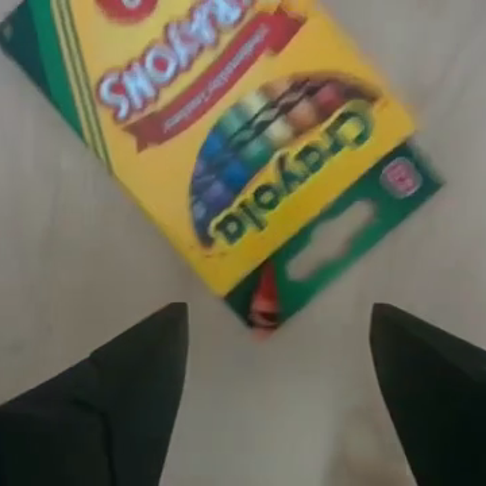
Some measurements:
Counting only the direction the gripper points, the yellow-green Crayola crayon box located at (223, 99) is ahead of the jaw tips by 1.3 in.
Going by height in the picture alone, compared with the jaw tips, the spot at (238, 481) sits lower.
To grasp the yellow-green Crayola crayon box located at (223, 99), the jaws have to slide left.
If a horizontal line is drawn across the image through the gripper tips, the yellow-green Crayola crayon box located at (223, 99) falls above it.
